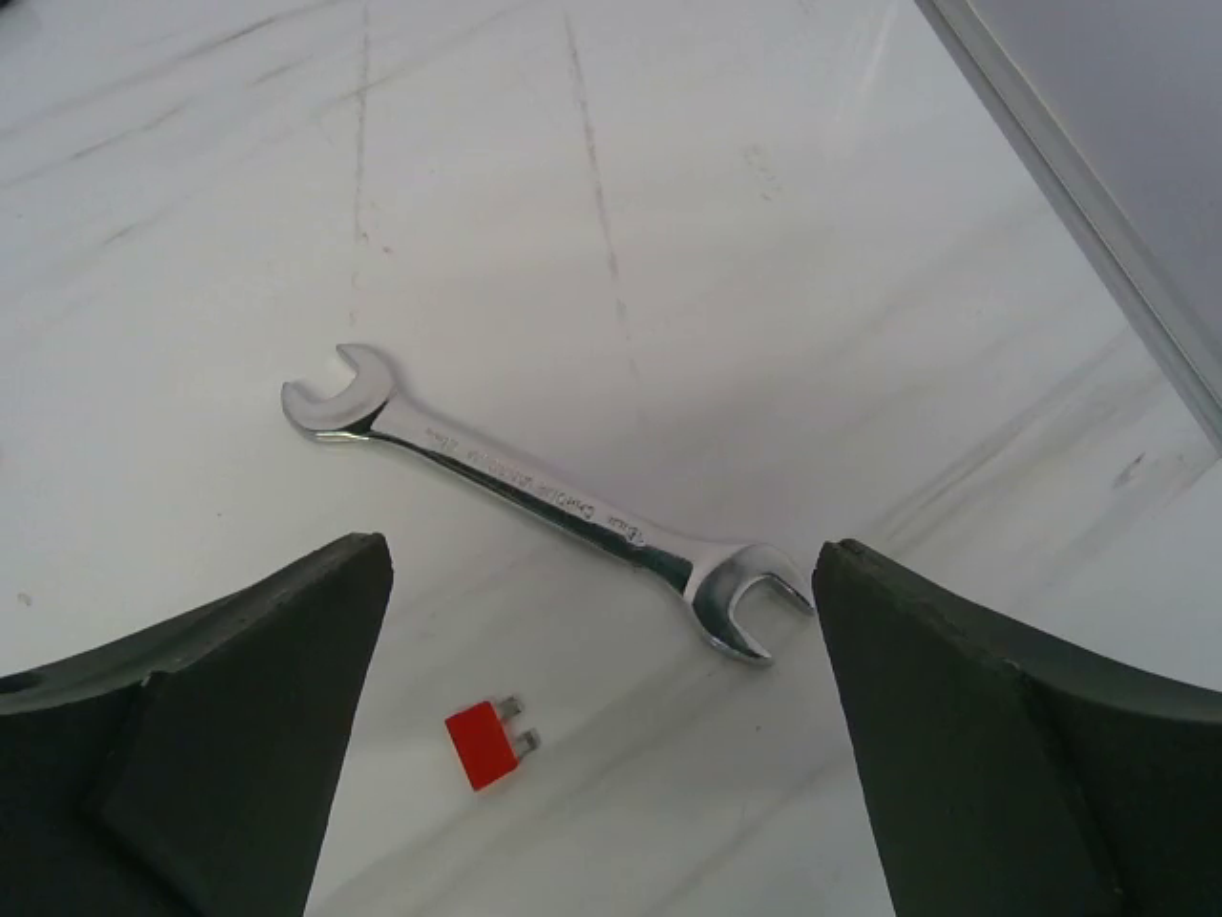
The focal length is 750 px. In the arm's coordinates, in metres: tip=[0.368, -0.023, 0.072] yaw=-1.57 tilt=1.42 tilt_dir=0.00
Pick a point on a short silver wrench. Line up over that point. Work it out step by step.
Short silver wrench: pixel (545, 501)
Where the gripper would land: (593, 650)
Error right in the image ≈ -0.015 m
Error up in the image ≈ 0.043 m
Image right, in the arm's axes = (cos(yaw), sin(yaw)) = (cos(-1.57), sin(-1.57)) = (0.001, -1.000)
Image up, in the arm's axes = (-sin(yaw), cos(yaw)) = (1.000, 0.001)
Move = error right × image right + error up × image up = -0.015 × (0.001, -1.000) + 0.043 × (1.000, 0.001) = (0.043, 0.015) m
New position = tip + move = (0.368, -0.023) + (0.043, 0.015) = (0.411, -0.008) m
Distance to move = √(0.043² + 0.015²) = 0.046 m
Already lined up (within 0.02 m)? 0.046 ≥ 0.02, so no
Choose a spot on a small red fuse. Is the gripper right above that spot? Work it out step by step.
Small red fuse: pixel (484, 744)
Where the gripper would land: (593, 650)
Error right in the image ≈ -0.028 m
Error up in the image ≈ -0.024 m
Image right, in the arm's axes = (cos(yaw), sin(yaw)) = (cos(-1.57), sin(-1.57)) = (0.001, -1.000)
Image up, in the arm's axes = (-sin(yaw), cos(yaw)) = (1.000, 0.001)
Move = error right × image right + error up × image up = -0.028 × (0.001, -1.000) + (-0.024) × (1.000, 0.001) = (-0.024, 0.028) m
New position = tip + move = (0.368, -0.023) + (-0.024, 0.028) = (0.344, 0.005) m
Distance to move = √((-0.024)² + 0.028²) = 0.037 m
Lined up (within 0.02 m)? 0.037 ≥ 0.02, so no
